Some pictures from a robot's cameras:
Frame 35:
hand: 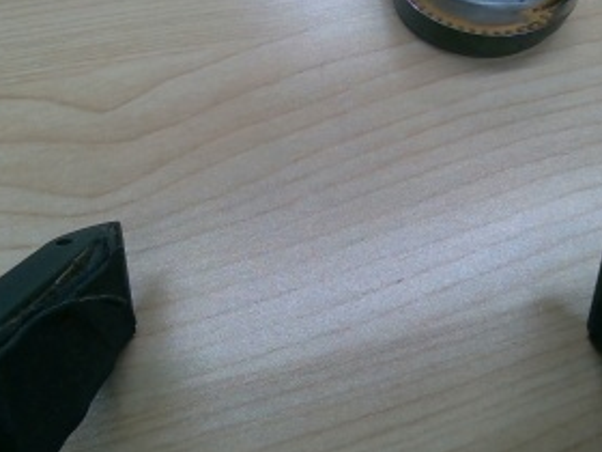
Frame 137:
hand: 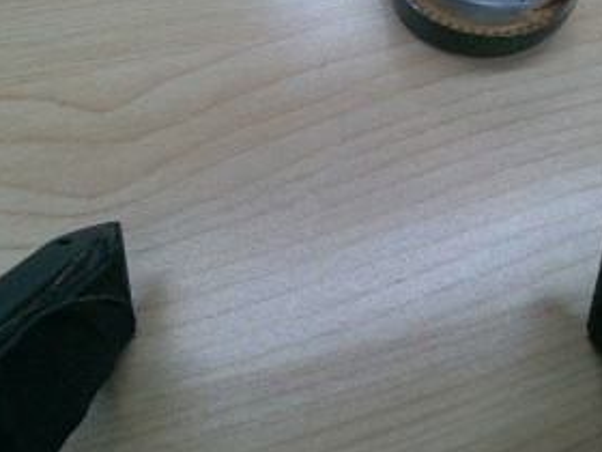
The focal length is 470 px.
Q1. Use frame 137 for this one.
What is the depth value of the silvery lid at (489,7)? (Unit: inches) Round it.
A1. Roughly 5 inches.

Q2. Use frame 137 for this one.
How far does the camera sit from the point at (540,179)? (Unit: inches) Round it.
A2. Roughly 4 inches.

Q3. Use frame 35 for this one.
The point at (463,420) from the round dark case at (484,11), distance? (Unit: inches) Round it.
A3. Roughly 4 inches.

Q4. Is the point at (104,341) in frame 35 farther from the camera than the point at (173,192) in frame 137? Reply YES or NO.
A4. NO.

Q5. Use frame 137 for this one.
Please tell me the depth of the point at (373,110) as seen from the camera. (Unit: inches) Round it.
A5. Roughly 5 inches.

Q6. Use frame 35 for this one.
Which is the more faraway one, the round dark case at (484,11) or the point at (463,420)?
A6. The round dark case at (484,11).

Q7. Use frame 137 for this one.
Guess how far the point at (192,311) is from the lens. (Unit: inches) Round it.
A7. Roughly 4 inches.

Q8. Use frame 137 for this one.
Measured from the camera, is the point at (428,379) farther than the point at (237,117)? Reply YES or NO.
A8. NO.

